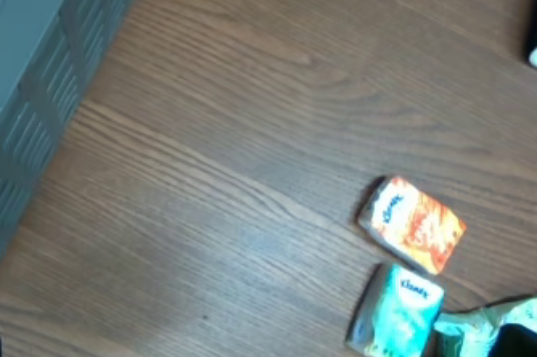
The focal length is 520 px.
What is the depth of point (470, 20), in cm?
49.3
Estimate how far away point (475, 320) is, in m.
0.409
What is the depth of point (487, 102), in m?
0.483
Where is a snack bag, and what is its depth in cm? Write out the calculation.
Pixel: (415, 225)
Opposite edges: (373, 197), (451, 251)
Size in the image = sqrt((451 - 373)^2 + (251 - 197)^2) = 95 px
Physical size ≈ 7.6 cm
Depth = focal length * physical size / size in the image = 520 * 7.6 / 95 = 41.6 cm
